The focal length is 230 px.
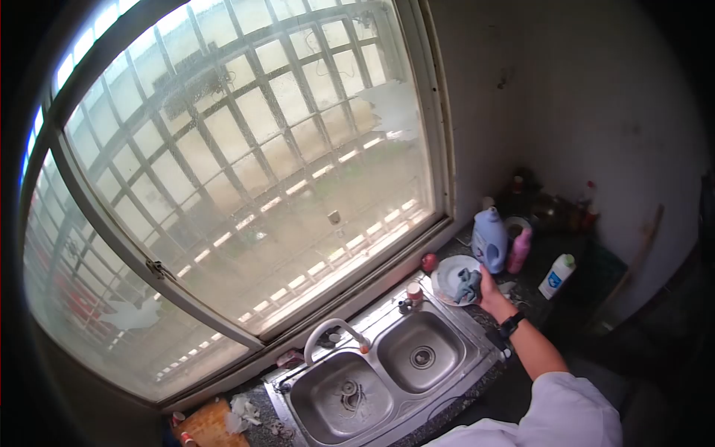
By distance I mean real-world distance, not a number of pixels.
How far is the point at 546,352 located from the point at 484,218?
54.1cm

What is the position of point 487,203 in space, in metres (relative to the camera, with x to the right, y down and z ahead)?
(0.577, -0.121, 1.001)

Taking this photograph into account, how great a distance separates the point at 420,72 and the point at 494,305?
69.0 centimetres

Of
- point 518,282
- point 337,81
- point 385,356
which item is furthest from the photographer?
point 385,356

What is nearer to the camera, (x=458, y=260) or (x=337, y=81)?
(x=337, y=81)

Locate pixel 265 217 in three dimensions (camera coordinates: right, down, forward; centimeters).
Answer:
(-35.5, -3.9, 73.3)

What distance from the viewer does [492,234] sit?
75.3 centimetres

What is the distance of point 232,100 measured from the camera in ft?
1.524

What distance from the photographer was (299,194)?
29.69 inches

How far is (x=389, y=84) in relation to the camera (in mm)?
620

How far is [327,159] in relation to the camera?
2.425 feet

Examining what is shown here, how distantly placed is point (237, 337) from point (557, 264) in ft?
3.865

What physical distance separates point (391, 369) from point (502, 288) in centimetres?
57.3

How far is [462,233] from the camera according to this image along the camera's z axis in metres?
1.010

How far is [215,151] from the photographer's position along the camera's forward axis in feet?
1.679

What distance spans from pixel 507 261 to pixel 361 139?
2.394 feet

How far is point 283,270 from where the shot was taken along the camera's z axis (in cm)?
88.2

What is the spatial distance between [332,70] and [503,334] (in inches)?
34.31

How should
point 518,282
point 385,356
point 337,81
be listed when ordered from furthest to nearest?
point 385,356
point 518,282
point 337,81

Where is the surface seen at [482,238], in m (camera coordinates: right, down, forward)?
(0.434, 0.035, 0.802)

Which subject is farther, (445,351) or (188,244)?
(445,351)

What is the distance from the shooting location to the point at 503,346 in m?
0.430

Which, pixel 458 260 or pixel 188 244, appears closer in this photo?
pixel 188 244
